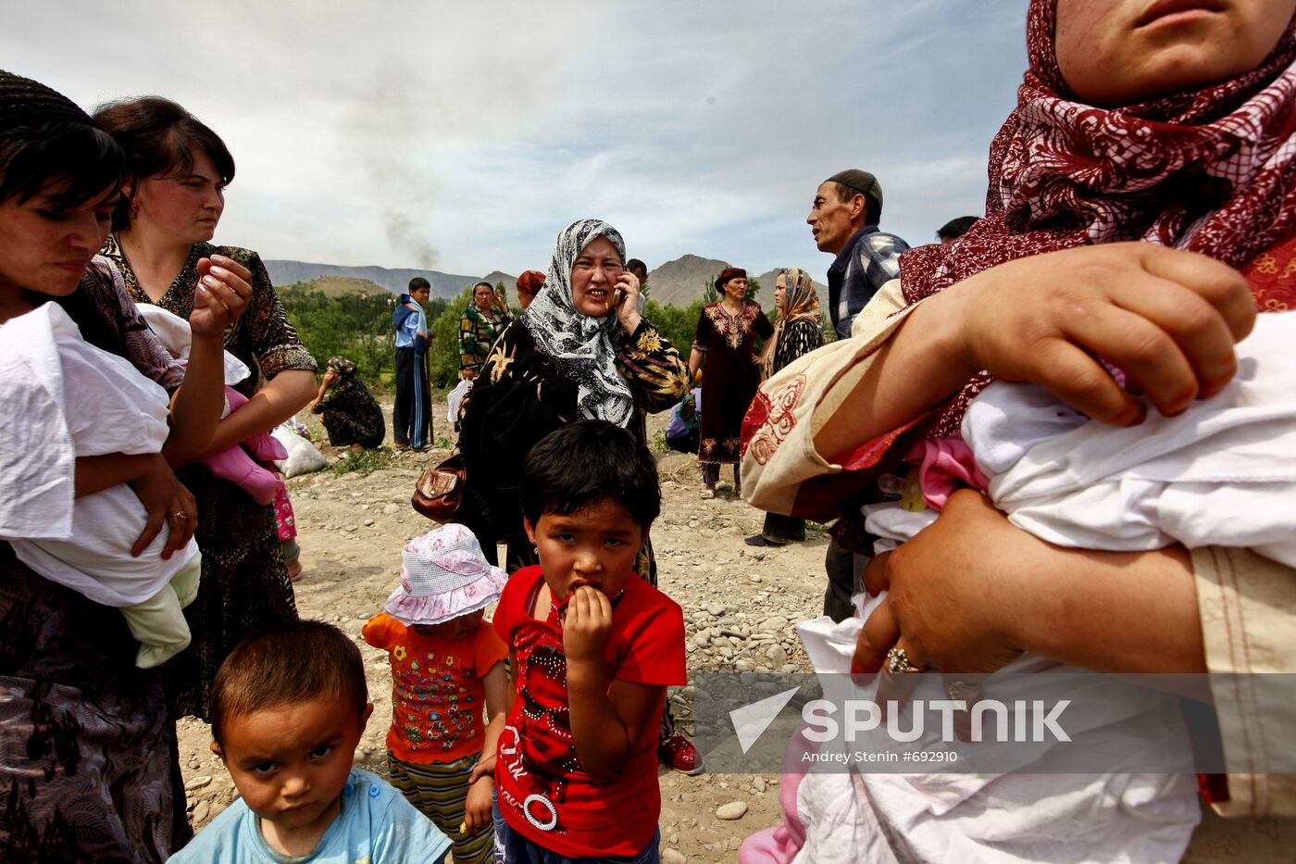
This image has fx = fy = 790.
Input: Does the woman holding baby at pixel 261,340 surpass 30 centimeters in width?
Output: yes
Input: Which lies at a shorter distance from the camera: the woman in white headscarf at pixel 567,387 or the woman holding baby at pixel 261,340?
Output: woman holding baby
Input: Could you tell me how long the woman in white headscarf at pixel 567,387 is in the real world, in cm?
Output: 161
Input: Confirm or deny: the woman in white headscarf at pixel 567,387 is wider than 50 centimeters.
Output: yes
